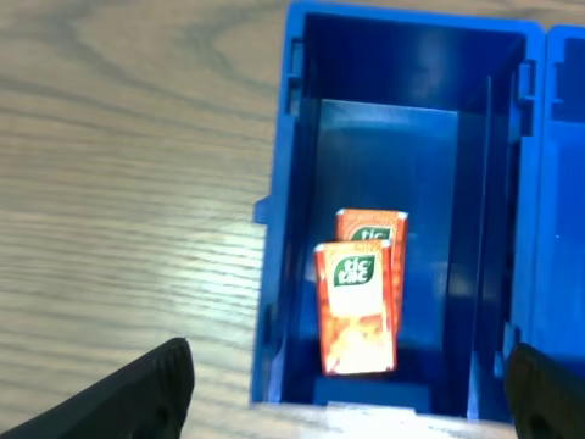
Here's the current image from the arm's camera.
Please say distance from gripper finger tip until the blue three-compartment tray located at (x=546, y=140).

4.5 inches

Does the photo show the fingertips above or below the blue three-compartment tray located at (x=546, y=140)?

below

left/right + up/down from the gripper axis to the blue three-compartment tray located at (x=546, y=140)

right: 2.8 inches, up: 1.4 inches

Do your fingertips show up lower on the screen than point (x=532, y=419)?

no

